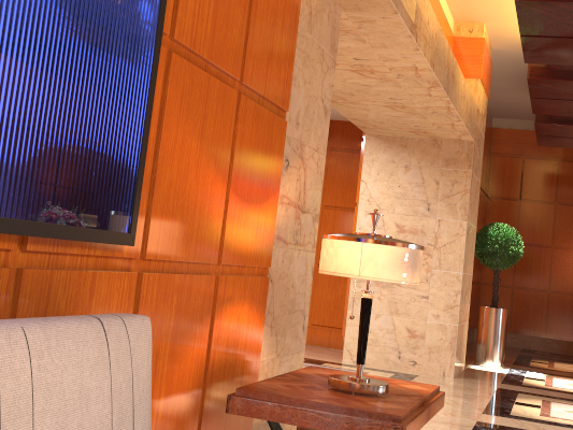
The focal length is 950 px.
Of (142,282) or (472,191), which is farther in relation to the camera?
(472,191)

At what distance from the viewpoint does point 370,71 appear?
7.82 meters

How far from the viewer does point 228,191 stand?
164 inches

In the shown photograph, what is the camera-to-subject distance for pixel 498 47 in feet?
41.1

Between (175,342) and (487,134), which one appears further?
(487,134)

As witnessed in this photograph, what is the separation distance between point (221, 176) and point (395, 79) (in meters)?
4.27

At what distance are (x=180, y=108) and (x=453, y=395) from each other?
6789 mm

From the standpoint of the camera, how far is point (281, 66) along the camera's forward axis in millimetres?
4692

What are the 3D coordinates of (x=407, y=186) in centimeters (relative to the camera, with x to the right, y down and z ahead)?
(145, -35, 1146)

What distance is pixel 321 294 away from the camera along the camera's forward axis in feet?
42.7

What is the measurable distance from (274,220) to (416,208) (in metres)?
6.75

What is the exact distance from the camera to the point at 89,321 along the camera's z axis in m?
2.50

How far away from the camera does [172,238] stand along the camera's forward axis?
3.59 metres

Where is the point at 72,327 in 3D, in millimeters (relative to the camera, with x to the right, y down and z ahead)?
(-536, 280, 2402)

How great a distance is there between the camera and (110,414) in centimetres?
252

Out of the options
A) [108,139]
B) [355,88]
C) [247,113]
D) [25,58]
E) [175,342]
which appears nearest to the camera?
[25,58]

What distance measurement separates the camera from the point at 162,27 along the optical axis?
124 inches

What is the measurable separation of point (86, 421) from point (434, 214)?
925 cm

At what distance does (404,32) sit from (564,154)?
12.1m

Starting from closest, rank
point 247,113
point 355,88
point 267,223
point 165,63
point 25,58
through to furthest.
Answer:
point 25,58
point 165,63
point 247,113
point 267,223
point 355,88

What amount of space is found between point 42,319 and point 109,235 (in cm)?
67

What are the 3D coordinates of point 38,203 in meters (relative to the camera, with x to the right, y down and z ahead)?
(-0.67, -0.03, 2.54)

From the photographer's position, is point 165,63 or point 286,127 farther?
point 286,127
